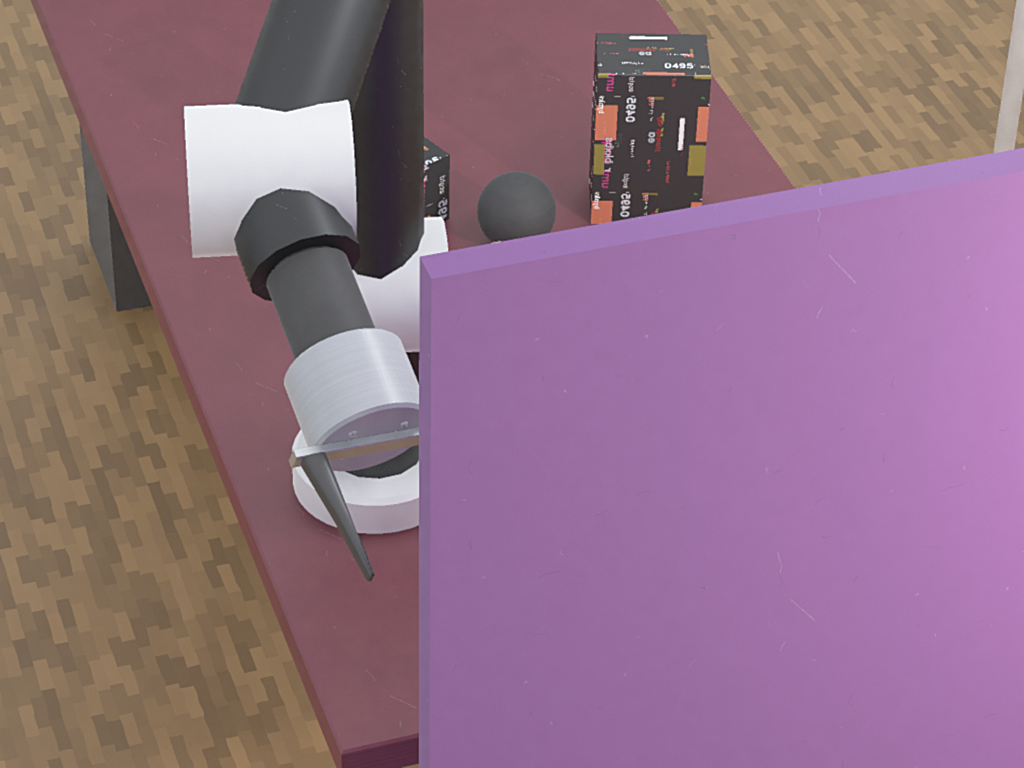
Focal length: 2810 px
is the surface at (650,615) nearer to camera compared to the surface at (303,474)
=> Yes
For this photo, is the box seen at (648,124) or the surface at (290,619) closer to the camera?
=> That's the surface at (290,619).
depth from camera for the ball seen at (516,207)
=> The camera is 2.33 m from the ball seen at (516,207).
